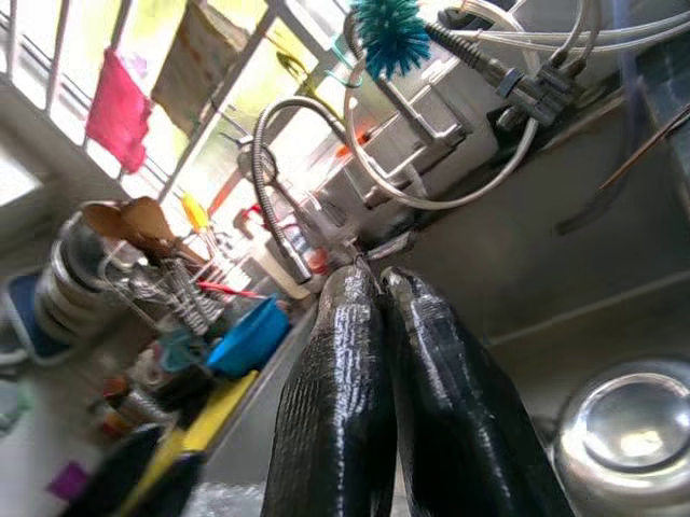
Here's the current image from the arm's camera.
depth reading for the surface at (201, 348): 0.832 m
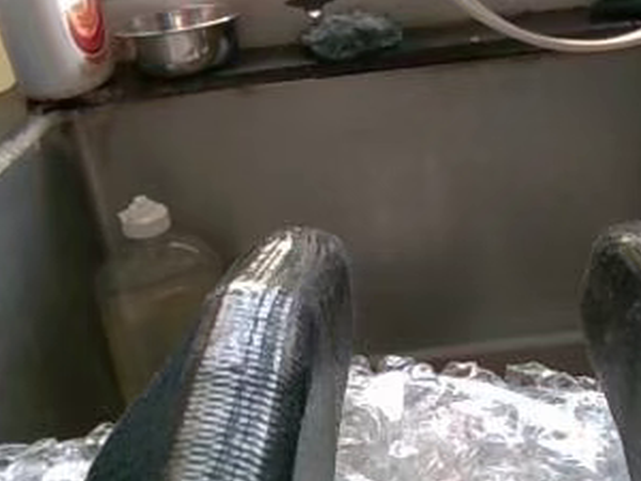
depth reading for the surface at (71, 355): 0.516 m
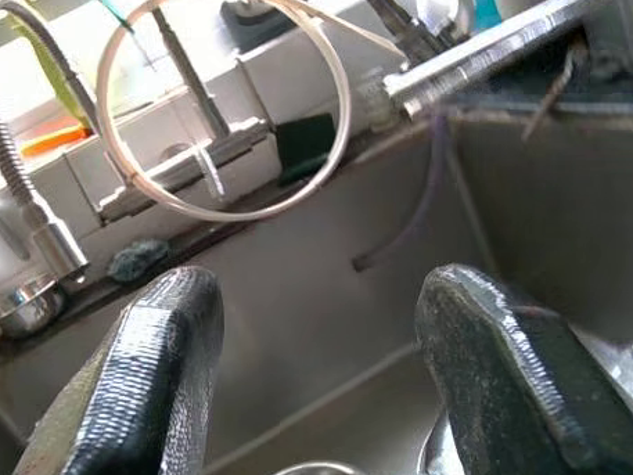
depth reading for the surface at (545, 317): 0.073 m
